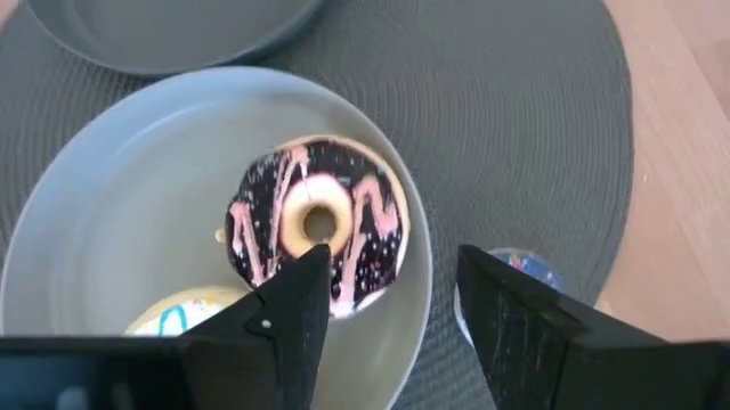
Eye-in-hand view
Prompt: After a top-bottom mirror of this image, would the cream-white donut seen at [188, 313] sit in the left or right half?
Response: Left.

Prompt: With x increasing toward the image's left edge, which of the chocolate donut seen at [343, 216] or the cream-white donut seen at [188, 313] has the larger x?
Response: The cream-white donut.

